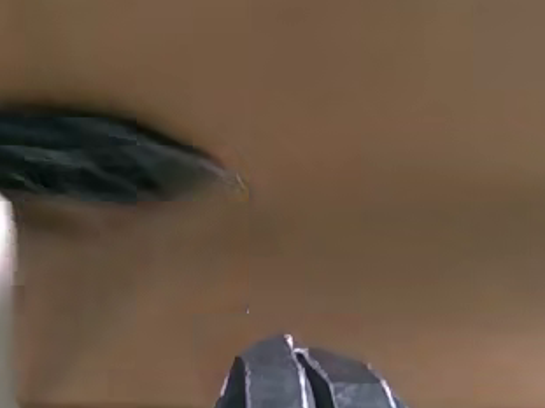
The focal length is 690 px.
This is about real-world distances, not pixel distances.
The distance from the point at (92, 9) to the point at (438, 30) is 7.5 cm.
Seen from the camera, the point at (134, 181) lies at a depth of 16.6 cm.
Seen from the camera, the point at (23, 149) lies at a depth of 16.5 cm.
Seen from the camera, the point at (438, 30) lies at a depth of 15.3 cm.
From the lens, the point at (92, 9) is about 15.5 cm away.
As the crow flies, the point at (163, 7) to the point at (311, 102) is 3.9 cm.
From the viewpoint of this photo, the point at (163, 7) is 15.5 cm away.
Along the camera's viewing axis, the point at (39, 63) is 16.0 cm out.
